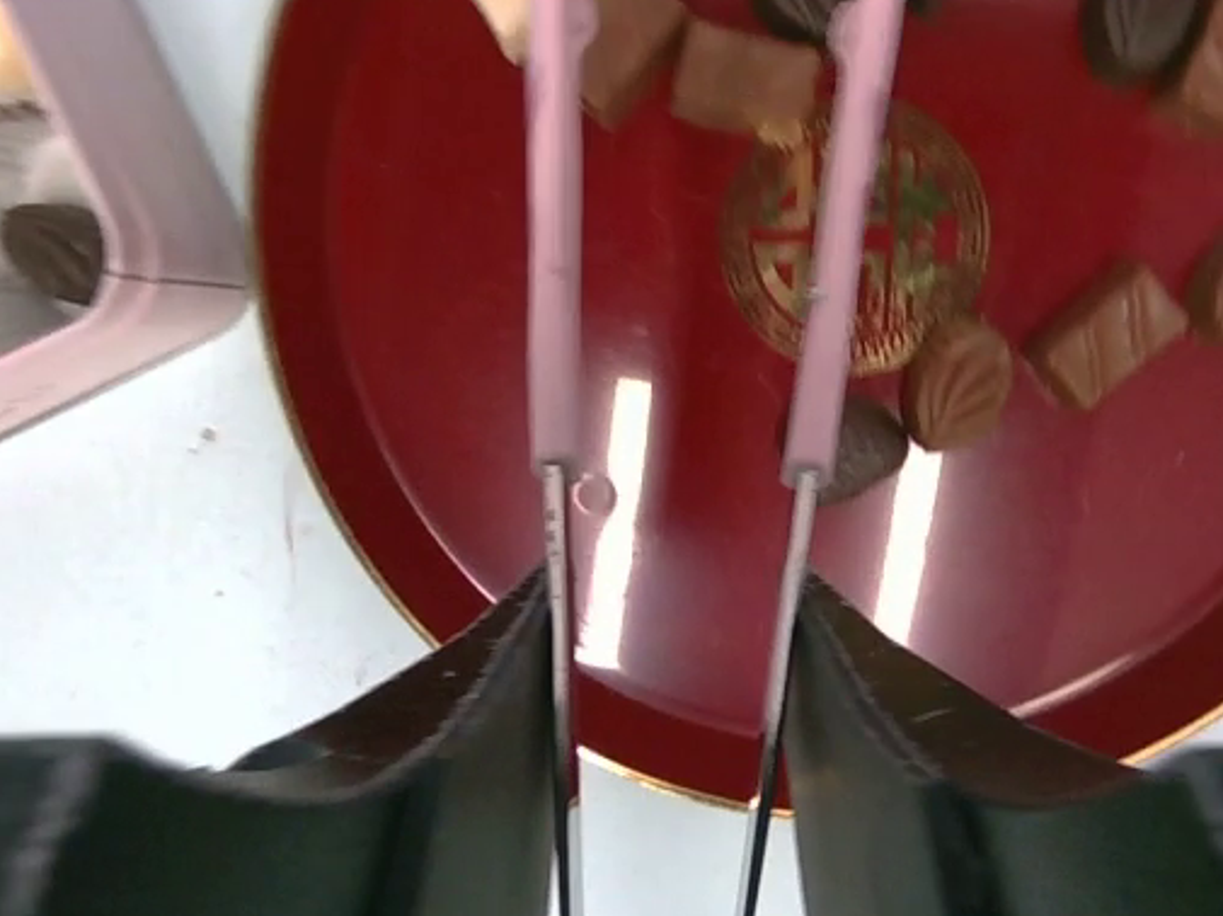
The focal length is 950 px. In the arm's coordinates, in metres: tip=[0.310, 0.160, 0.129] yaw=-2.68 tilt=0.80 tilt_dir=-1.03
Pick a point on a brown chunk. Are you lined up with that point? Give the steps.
Brown chunk: at (640, 20)
Going straight down, the gripper lands at: (714, 498)
Gap right in the picture ≈ -0.016 m
Gap up in the picture ≈ 0.118 m
Picture right, in the arm's axes = (cos(yaw), sin(yaw)) = (cos(-2.68), sin(-2.68)) = (-0.895, -0.445)
Picture up, in the arm's axes = (-sin(yaw), cos(yaw)) = (0.445, -0.895)
Move = gap right × picture right + gap up × picture up = -0.016 × (-0.895, -0.445) + 0.118 × (0.445, -0.895) = (0.067, -0.098) m
New position = tip + move = (0.310, 0.160) + (0.067, -0.098) = (0.377, 0.062) m
Length of the move = √(0.067² + (-0.098)²) = 0.119 m
Lined up (within 0.02 m)? 0.119 ≥ 0.02, so no
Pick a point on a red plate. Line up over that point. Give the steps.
Red plate: at (1115, 565)
Going straight down, the gripper lands at: (714, 498)
Gap right in the picture ≈ 0.108 m
Gap up in the picture ≈ -0.019 m
Picture right, in the arm's axes = (cos(yaw), sin(yaw)) = (cos(-2.68), sin(-2.68)) = (-0.895, -0.445)
Picture up, in the arm's axes = (-sin(yaw), cos(yaw)) = (0.445, -0.895)
Move = gap right × picture right + gap up × picture up = 0.108 × (-0.895, -0.445) + (-0.019) × (0.445, -0.895) = (-0.105, -0.031) m
New position = tip + move = (0.310, 0.160) + (-0.105, -0.031) = (0.205, 0.129) m
Length of the move = √((-0.105)² + (-0.031)²) = 0.109 m
Lined up before the move (within 0.02 m)? 0.109 ≥ 0.02, so no
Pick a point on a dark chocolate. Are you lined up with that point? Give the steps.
Dark chocolate: at (1141, 1)
Going straight down, the gripper lands at: (714, 498)
Gap right in the picture ≈ 0.102 m
Gap up in the picture ≈ 0.120 m
Picture right, in the arm's axes = (cos(yaw), sin(yaw)) = (cos(-2.68), sin(-2.68)) = (-0.895, -0.445)
Picture up, in the arm's axes = (-sin(yaw), cos(yaw)) = (0.445, -0.895)
Move = gap right × picture right + gap up × picture up = 0.102 × (-0.895, -0.445) + 0.120 × (0.445, -0.895) = (-0.038, -0.153) m
New position = tip + move = (0.310, 0.160) + (-0.038, -0.153) = (0.272, 0.007) m
Length of the move = √((-0.038)² + (-0.153)²) = 0.158 m
Lined up (within 0.02 m)? 0.158 ≥ 0.02, so no
